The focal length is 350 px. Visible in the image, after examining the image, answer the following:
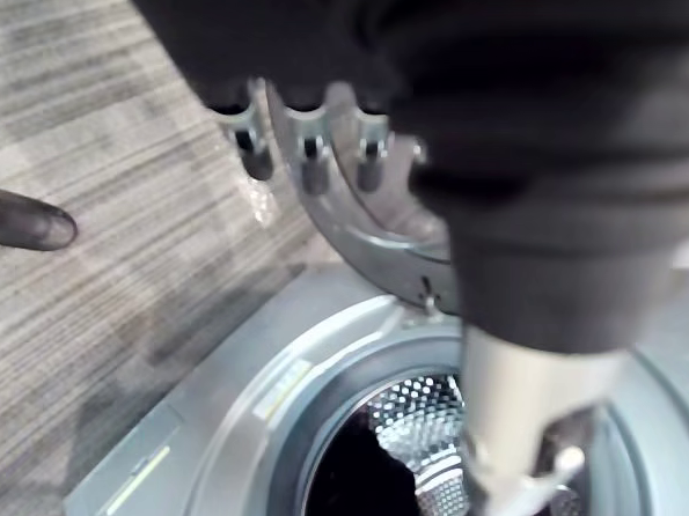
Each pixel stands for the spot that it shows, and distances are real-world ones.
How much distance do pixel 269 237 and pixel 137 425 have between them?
387 mm

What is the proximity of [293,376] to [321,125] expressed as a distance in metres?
0.388

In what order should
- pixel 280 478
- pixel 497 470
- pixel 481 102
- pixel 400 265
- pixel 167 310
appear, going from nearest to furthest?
pixel 481 102 → pixel 497 470 → pixel 280 478 → pixel 400 265 → pixel 167 310

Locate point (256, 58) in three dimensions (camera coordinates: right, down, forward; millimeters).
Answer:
(-19, -43, 76)

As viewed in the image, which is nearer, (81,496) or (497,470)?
(497,470)

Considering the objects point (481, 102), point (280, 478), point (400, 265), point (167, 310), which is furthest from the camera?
point (167, 310)

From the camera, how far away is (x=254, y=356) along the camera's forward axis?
540mm

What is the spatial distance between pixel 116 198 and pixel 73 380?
0.271m

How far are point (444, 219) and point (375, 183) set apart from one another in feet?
0.397

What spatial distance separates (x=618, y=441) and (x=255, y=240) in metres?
0.605

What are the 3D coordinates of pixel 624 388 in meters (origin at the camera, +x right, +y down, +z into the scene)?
(0.219, 0.102, 0.271)

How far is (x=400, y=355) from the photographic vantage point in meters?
0.451

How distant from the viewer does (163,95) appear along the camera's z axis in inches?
22.70

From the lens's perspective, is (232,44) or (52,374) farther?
(52,374)

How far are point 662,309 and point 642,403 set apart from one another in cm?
9.7

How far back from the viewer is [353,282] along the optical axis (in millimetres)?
584

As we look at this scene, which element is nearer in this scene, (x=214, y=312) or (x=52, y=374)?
(x=52, y=374)

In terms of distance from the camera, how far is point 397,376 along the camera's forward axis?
1.482 feet

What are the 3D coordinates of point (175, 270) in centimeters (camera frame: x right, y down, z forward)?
(-28.6, 1.9, 59.6)

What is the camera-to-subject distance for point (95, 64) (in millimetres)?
515

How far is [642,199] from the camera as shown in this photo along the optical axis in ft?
0.151

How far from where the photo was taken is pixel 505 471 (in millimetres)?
71

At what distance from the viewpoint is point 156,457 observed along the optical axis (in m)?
0.460
